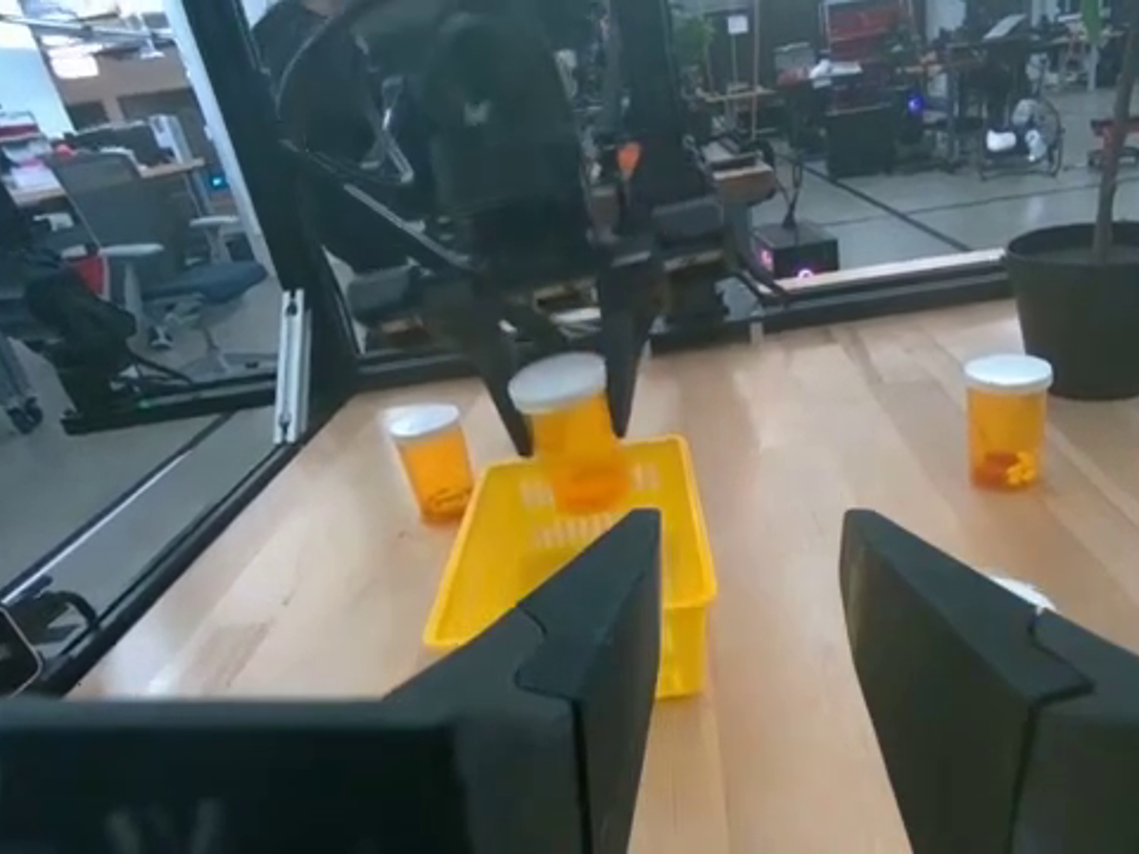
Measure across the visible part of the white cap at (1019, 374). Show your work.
Actual span ≈ 4.4 cm
Endpoints: (966, 374), (1052, 374)
Span in pixels = 1052 − 966 = 86 px
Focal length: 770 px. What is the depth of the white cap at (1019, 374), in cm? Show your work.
Depth = focal length × actual span ÷ span in pixels = 770 × 4.4 ÷ 86 = 39.4 cm
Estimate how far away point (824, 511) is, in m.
0.443
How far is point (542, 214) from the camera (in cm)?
34.5
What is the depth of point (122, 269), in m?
2.709
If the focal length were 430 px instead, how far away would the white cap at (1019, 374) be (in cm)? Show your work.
Depth = focal length × actual span ÷ span in pixels = 430 × 4.4 ÷ 86 = 22.0 cm
